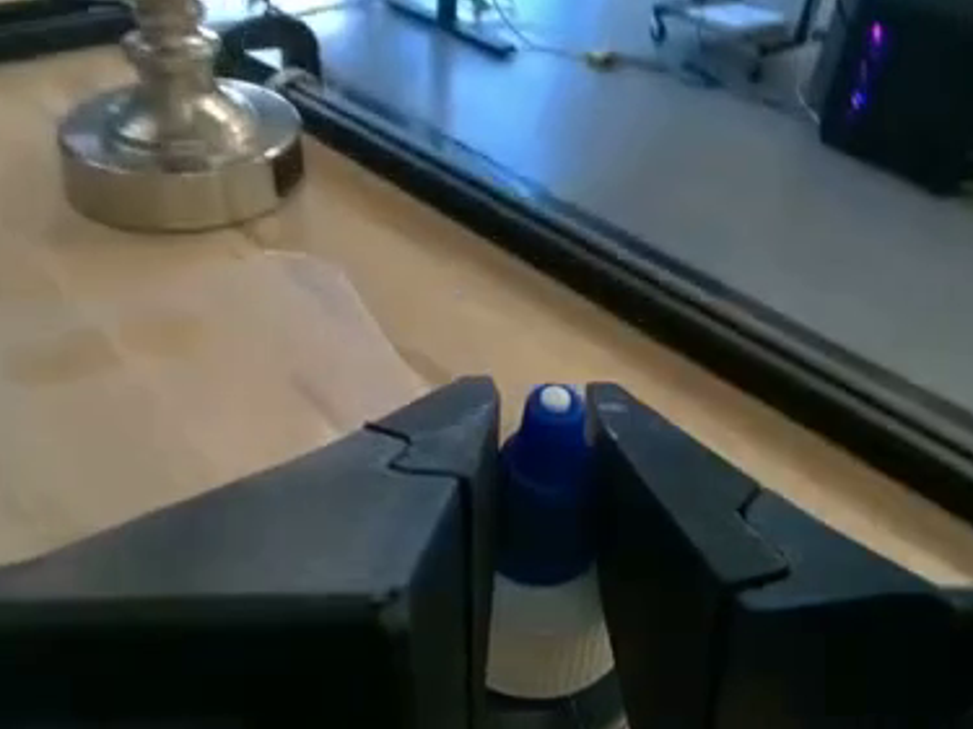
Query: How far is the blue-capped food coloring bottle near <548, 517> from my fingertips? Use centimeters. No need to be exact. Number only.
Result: 2
